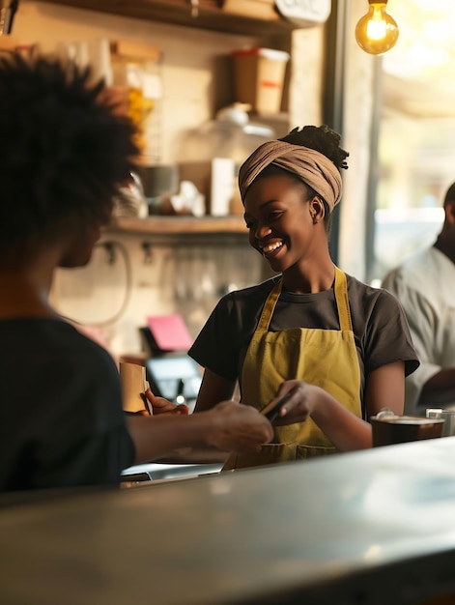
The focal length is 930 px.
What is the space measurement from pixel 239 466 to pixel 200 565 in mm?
985

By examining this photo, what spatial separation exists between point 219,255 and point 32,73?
298 cm

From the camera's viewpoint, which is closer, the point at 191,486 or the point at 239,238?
the point at 191,486

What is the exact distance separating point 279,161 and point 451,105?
9.21ft

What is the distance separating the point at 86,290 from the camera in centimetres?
368

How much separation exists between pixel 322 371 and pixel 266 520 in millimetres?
884

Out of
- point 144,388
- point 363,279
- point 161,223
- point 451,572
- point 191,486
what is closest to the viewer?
point 451,572

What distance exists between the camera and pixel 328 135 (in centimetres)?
181

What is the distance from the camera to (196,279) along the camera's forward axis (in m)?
3.94

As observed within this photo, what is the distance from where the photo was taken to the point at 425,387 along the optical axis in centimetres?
256

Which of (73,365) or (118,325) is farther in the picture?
(118,325)

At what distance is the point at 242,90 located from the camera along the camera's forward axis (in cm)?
394

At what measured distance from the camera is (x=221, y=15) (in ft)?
12.1

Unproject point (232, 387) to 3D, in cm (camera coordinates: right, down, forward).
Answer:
(1, 17, 185)

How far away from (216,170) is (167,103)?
36cm

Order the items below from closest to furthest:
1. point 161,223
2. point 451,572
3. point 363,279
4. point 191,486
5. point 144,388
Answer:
point 451,572, point 191,486, point 144,388, point 161,223, point 363,279

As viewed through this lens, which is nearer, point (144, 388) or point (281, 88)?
point (144, 388)

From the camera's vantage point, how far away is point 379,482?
984 mm

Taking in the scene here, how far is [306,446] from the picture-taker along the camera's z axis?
5.52 feet

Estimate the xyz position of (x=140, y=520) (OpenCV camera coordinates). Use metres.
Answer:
(-0.08, 0.20, 0.84)

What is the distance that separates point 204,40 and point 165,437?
3089mm

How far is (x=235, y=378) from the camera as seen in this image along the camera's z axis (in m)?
1.83

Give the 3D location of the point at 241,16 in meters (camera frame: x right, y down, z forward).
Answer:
(0.06, -1.13, 3.68)
